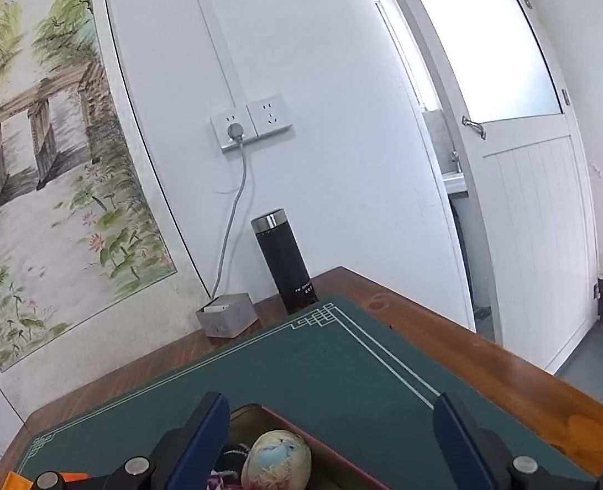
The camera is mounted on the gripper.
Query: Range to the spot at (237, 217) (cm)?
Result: Close to 78 cm.
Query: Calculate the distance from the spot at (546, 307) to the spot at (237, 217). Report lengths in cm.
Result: Close to 104 cm.
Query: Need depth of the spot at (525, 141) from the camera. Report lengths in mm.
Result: Around 864 mm.
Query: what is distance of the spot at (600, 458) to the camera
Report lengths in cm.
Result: Roughly 14 cm from the viewpoint.
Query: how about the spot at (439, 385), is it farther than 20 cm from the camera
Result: Yes.
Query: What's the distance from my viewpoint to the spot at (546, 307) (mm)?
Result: I'd estimate 941 mm.
